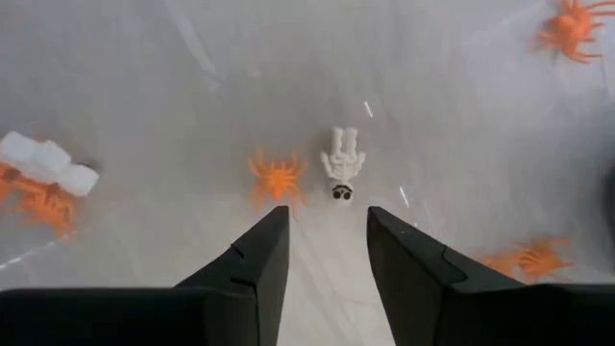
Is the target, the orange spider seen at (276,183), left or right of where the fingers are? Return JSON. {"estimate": "left"}
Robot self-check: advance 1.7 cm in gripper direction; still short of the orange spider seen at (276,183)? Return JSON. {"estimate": true}
